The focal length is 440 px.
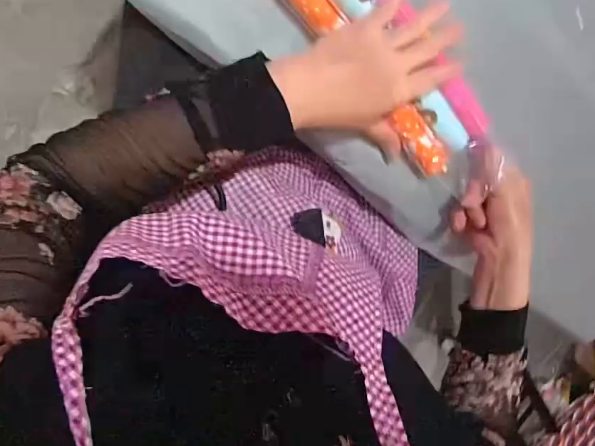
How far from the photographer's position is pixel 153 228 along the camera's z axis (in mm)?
252

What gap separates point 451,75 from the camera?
1.211 feet

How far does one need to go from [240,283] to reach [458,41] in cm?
29.0

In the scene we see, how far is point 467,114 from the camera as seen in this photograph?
0.378m

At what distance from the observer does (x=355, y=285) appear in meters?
0.309

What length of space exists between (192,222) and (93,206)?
7.1 centimetres

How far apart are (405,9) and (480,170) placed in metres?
0.163

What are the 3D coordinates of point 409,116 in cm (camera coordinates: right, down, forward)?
(10.2, -9.1, 37.7)

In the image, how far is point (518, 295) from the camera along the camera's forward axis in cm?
38.4

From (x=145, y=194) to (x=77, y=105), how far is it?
2.077 ft

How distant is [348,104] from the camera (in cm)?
33.4

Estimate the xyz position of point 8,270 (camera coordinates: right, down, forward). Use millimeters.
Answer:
(-150, 31, 197)

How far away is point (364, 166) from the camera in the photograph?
418 mm

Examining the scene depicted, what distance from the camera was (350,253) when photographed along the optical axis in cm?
41.0

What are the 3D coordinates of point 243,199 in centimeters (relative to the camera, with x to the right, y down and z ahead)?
(-4.7, -2.1, 38.2)

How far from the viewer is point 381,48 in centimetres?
33.5
